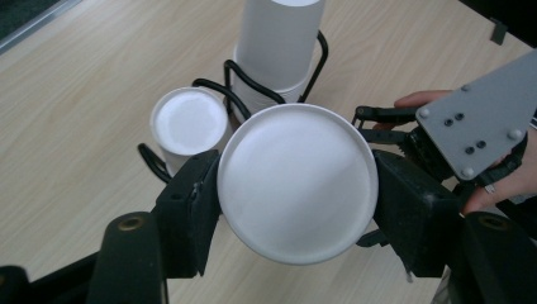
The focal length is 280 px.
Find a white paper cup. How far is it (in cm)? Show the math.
Pixel: (190, 128)
Endpoints: (156, 141), (223, 108)
Span in the image = sqrt((223 - 156)^2 + (141 - 108)^2) = 75 px
Physical span: about 5.2 cm
Depth = focal length * physical span / span in the image = 280 * 5.2 / 75 = 19.4 cm
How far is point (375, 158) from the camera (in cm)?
9.3
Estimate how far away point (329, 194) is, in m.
0.09
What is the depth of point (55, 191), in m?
0.30
